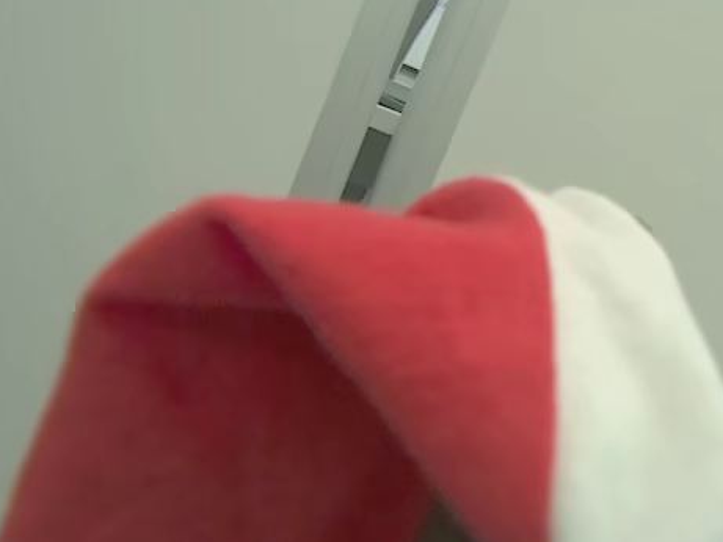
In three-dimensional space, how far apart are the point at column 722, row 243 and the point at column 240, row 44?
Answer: about 402 millimetres
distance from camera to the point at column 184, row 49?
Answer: about 481 millimetres
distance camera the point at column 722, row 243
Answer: about 599 millimetres
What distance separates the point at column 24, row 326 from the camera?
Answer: about 530 millimetres
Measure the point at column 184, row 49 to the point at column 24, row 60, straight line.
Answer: about 80 millimetres
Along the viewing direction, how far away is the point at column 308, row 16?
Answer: about 484 millimetres
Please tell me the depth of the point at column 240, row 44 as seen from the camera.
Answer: about 486 millimetres
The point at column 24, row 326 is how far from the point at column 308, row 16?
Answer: about 250 millimetres
